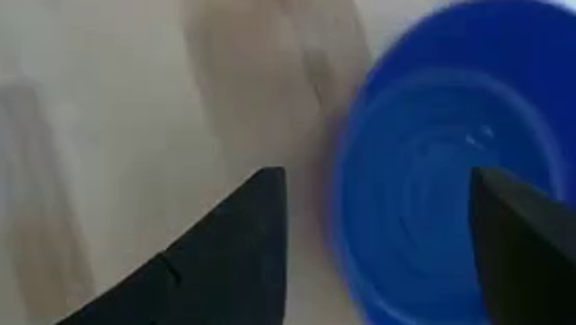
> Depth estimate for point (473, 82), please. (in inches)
approximately 9.0 in
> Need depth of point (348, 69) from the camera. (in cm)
approximately 22.4 cm
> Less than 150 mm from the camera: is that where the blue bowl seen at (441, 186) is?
no
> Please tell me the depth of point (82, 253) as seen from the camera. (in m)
approximately 0.198 m
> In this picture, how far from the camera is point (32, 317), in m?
approximately 0.194 m
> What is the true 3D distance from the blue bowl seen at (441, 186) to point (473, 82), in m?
approximately 0.038 m
